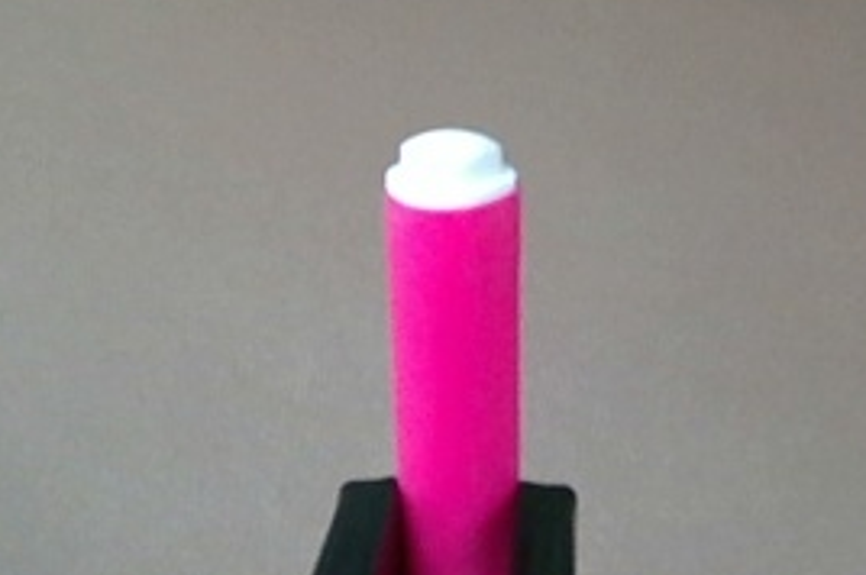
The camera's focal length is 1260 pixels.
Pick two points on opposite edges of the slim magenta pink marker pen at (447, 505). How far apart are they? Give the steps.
Actual size: about 1.3 cm
Edges: (405, 505), (515, 505)
Size in the image = 515 - 405 = 110 px
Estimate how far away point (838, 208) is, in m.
0.330
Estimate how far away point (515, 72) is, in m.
0.355
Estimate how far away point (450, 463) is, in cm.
13.9
